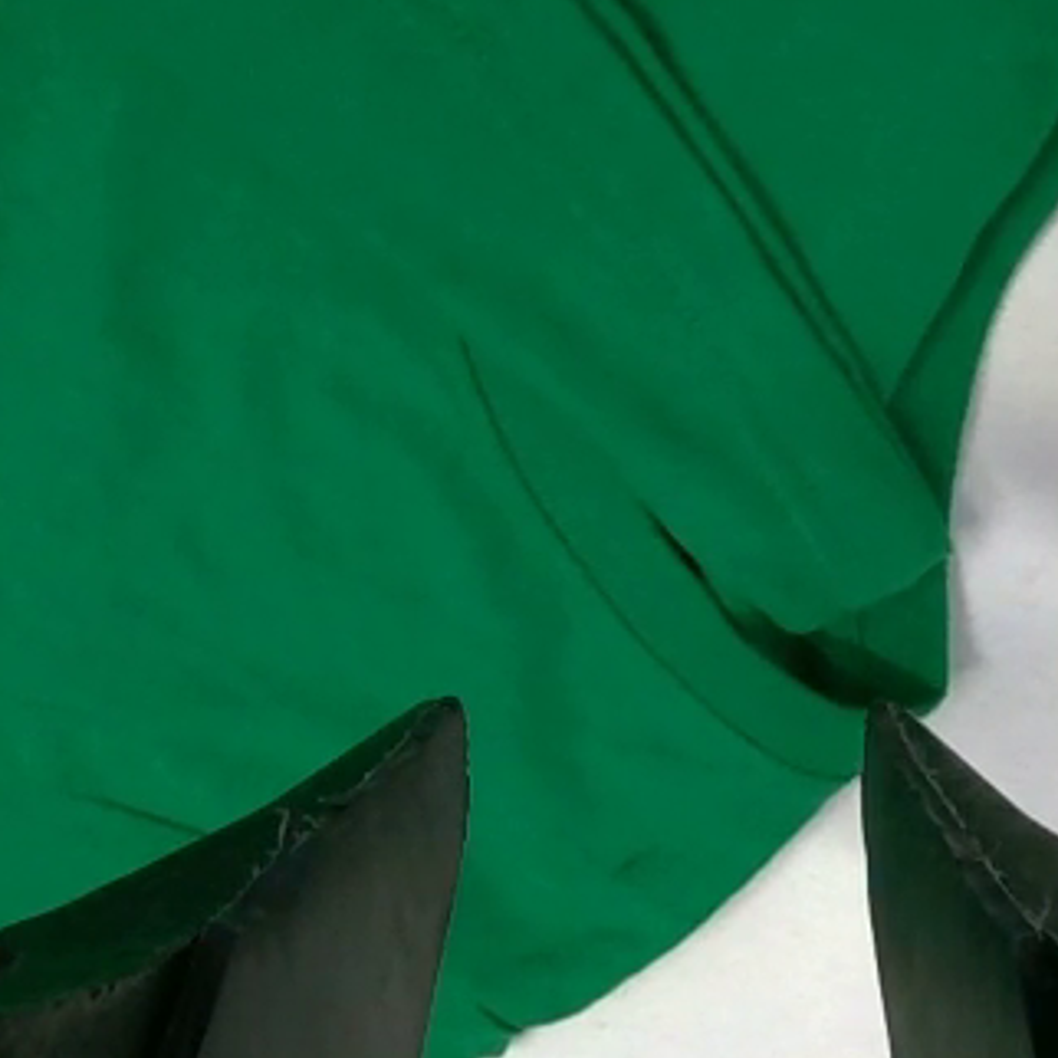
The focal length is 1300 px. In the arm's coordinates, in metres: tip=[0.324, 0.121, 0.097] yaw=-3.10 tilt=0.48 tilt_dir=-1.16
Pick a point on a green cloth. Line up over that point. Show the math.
Green cloth: at (267, 267)
Going straight down, the gripper lands at: (766, 488)
Error right in the picture: about -0.090 m
Error up in the picture: about 0.034 m
Picture right, in the arm's axes = (cos(yaw), sin(yaw)) = (cos(-3.10), sin(-3.10)) = (-0.999, -0.042)
Picture up, in the arm's axes = (-sin(yaw), cos(yaw)) = (0.042, -0.999)
Move = error right * picture right + error up * picture up = -0.090 * (-0.999, -0.042) + 0.034 * (0.042, -0.999) = (0.091, -0.030) m
Goal = tip + move = (0.324, 0.121) + (0.091, -0.030) = (0.415, 0.091) m
Distance to move = sqrt(0.091^2 + (-0.030)^2) = 0.096 m
Already lined up (within 0.02 m)? 0.096 >= 0.02, so no
